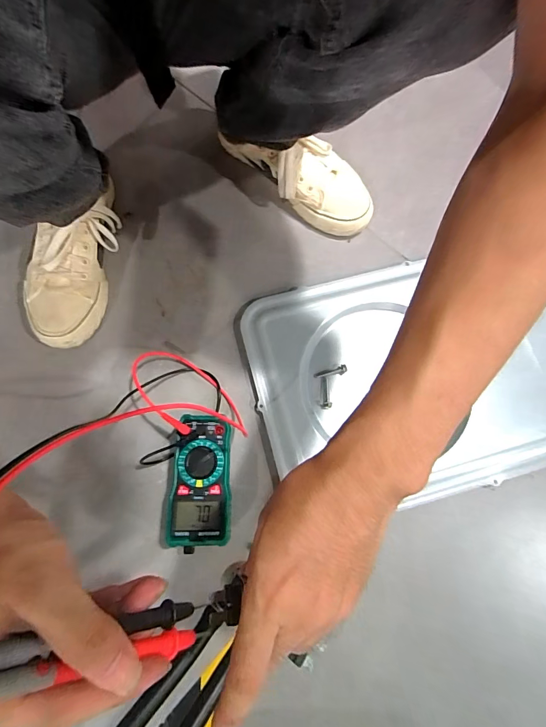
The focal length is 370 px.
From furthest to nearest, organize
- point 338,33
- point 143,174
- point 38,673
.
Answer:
point 143,174, point 338,33, point 38,673

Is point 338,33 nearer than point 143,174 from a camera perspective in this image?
Yes

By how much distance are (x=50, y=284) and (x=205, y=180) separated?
267mm

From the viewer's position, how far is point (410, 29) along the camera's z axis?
0.190 meters

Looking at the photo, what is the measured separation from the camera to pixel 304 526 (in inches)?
7.85

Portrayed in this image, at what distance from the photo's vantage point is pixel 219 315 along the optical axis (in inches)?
19.31

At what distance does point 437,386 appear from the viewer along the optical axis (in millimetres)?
190

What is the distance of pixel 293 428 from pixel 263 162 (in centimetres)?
35.2

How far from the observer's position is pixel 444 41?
0.194 metres

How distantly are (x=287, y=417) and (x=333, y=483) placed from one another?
244 millimetres

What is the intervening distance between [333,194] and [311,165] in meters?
0.049

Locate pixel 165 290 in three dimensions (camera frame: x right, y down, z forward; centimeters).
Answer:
(-14.7, -10.0, 50.1)

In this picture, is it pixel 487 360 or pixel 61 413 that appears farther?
pixel 61 413

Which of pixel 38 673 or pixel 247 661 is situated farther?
pixel 247 661

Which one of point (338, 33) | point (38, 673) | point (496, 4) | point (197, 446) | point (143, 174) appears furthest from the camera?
point (143, 174)

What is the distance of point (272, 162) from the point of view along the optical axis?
47.8 cm

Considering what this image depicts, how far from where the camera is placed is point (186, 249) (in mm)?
517

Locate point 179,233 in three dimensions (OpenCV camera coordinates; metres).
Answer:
(-0.134, -0.187, 0.524)

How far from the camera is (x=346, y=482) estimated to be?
19.9cm

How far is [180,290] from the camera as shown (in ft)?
1.647

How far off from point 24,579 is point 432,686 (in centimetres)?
44.0

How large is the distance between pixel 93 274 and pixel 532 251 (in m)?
0.457

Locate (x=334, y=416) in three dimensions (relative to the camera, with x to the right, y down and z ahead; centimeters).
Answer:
(8.4, 7.1, 49.5)
